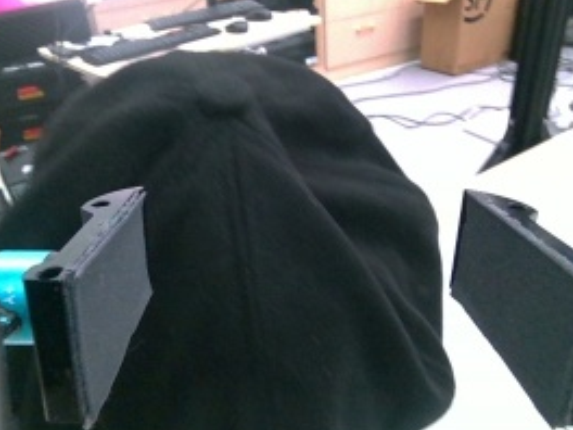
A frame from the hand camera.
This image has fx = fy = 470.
In this picture, how far from the camera is the black cap at (252, 263)?
15.1 centimetres
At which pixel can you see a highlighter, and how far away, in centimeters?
I can't spot any highlighter.
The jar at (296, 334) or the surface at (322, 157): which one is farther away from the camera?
There isn't a jar in this view.
